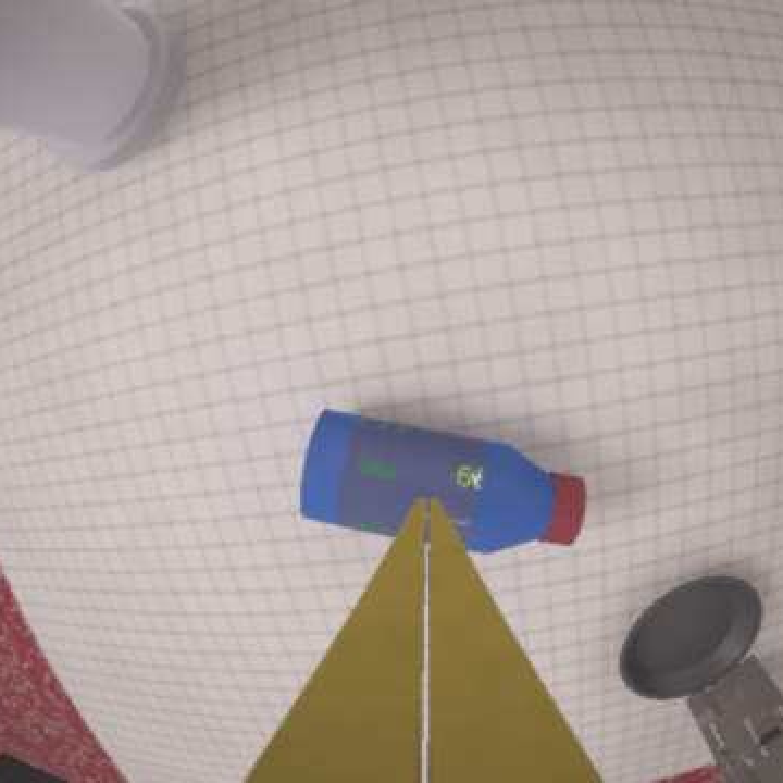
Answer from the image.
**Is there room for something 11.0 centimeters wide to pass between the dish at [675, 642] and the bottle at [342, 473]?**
Nope.

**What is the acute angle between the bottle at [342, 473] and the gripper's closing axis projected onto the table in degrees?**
10°.

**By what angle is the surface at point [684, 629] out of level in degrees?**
0°.

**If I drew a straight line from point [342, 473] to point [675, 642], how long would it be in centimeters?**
21.3 centimeters.

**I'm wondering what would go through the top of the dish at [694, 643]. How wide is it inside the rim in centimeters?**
8.1 centimeters.

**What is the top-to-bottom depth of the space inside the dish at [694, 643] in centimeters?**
1.1 centimeters.

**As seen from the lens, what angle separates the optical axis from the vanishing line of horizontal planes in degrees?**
77°.

